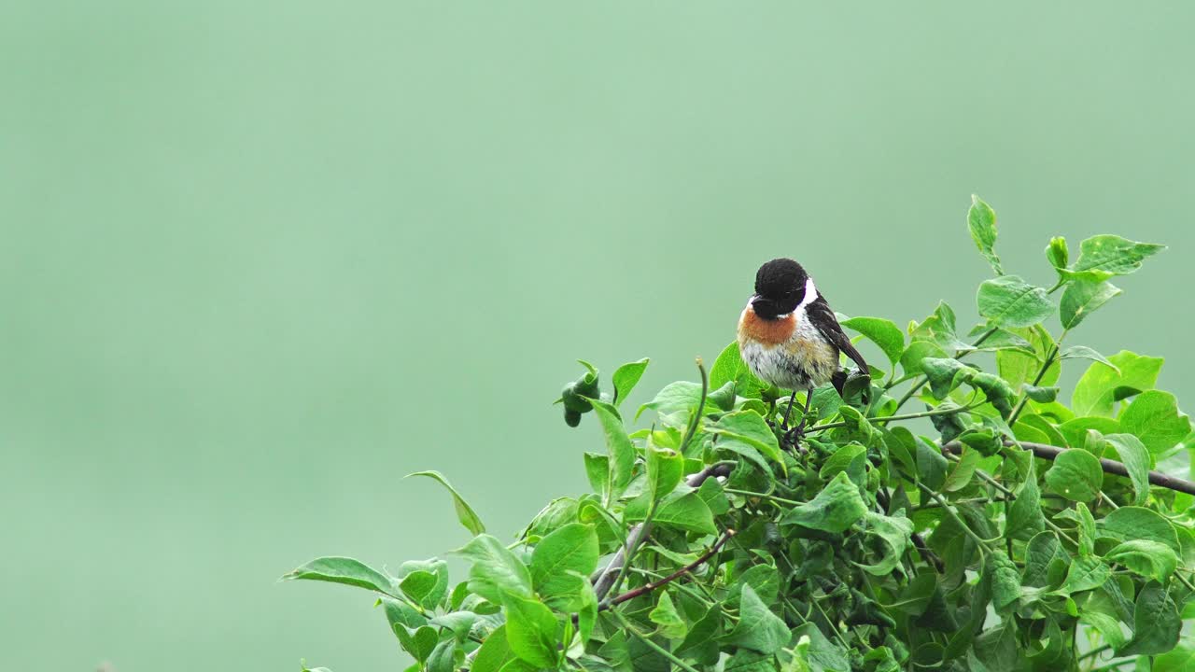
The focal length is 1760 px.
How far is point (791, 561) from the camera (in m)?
1.023
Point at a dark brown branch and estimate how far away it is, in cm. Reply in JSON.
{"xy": [644, 530], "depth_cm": 93.0}
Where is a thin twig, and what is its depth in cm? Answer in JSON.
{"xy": [899, 416], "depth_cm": 105.8}
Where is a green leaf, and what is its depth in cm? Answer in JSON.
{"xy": [344, 574], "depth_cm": 97.2}
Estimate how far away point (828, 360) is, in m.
1.403
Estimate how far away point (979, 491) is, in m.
1.111
